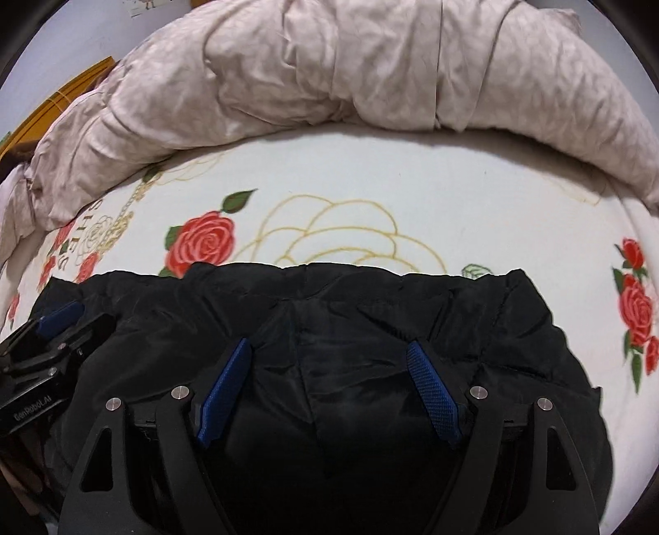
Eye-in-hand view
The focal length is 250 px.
camera-to-spot at pixel 327,63 distance - 223 millimetres.
less depth (the spot at pixel 423,250 vs the spot at pixel 150,409) - The spot at pixel 150,409.
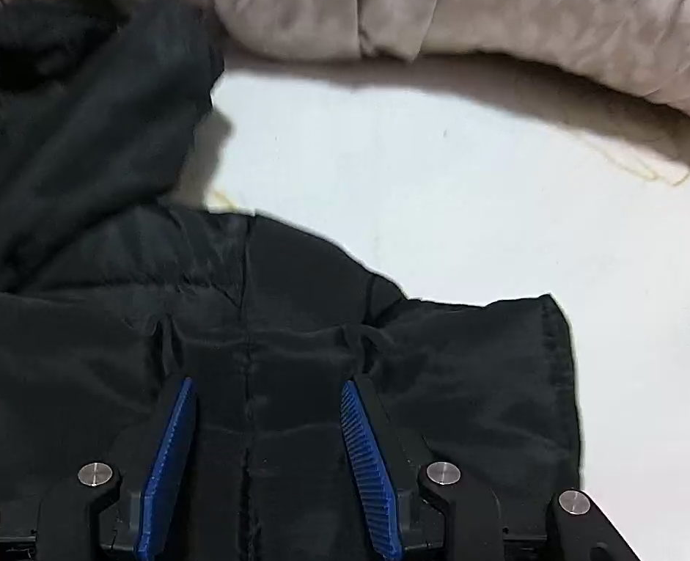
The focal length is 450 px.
camera-to-spot at pixel 227,27 distance - 287 millimetres.
less depth (the spot at pixel 26,188 vs the spot at pixel 393,59) - The spot at pixel 26,188.
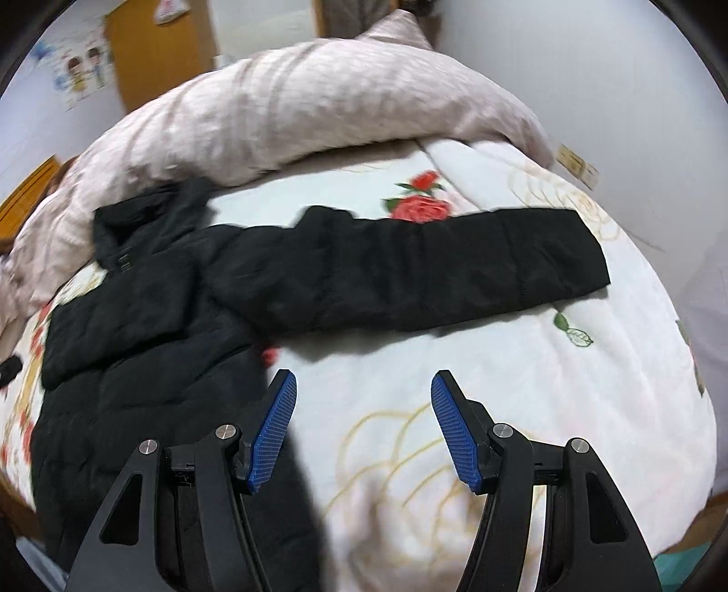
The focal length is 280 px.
camera-to-spot at pixel 548,462 distance - 60 millimetres.
less depth (the spot at pixel 558,199 vs the spot at pixel 307,531) - The spot at pixel 307,531.
